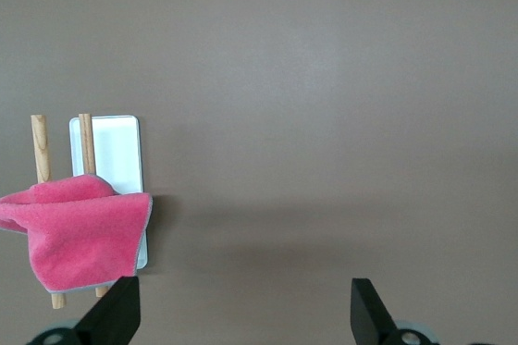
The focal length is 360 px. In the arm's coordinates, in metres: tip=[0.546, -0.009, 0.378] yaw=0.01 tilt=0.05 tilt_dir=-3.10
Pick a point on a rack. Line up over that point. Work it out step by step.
Rack: pixel (88, 145)
Where the gripper would land: (277, 167)
Offset right in the image ≈ -0.238 m
Offset up in the image ≈ 0.046 m
Image right, in the arm's axes = (cos(yaw), sin(yaw)) = (cos(0.01), sin(0.01)) = (1.000, 0.010)
Image up, in the arm's axes = (-sin(yaw), cos(yaw)) = (-0.010, 1.000)
Move = offset right × image right + offset up × image up = -0.238 × (1.000, 0.010) + 0.046 × (-0.010, 1.000) = (-0.238, 0.044) m
Target = tip + move = (0.546, -0.009) + (-0.238, 0.044) = (0.308, 0.035) m
Distance to move = √((-0.238)² + 0.044²) = 0.242 m
Lined up before moving (within 0.02 m)? 0.242 ≥ 0.02, so no
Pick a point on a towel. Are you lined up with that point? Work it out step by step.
Towel: pixel (73, 233)
Where the gripper would land: (277, 167)
Offset right in the image ≈ -0.245 m
Offset up in the image ≈ -0.059 m
Image right, in the arm's axes = (cos(yaw), sin(yaw)) = (cos(0.01), sin(0.01)) = (1.000, 0.010)
Image up, in the arm's axes = (-sin(yaw), cos(yaw)) = (-0.010, 1.000)
Move = offset right × image right + offset up × image up = -0.245 × (1.000, 0.010) + (-0.059) × (-0.010, 1.000) = (-0.244, -0.061) m
Target = tip + move = (0.546, -0.009) + (-0.244, -0.061) = (0.302, -0.070) m
Distance to move = √((-0.244)² + (-0.061)²) = 0.252 m
Lined up (within 0.02 m)? 0.252 ≥ 0.02, so no
